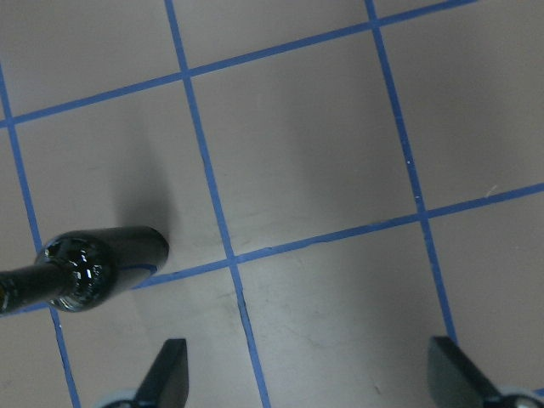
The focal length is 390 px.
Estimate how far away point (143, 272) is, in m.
0.41
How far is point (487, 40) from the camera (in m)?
0.47
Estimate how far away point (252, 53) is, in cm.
48.6
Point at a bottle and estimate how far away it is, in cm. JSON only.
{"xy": [83, 267], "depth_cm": 33.1}
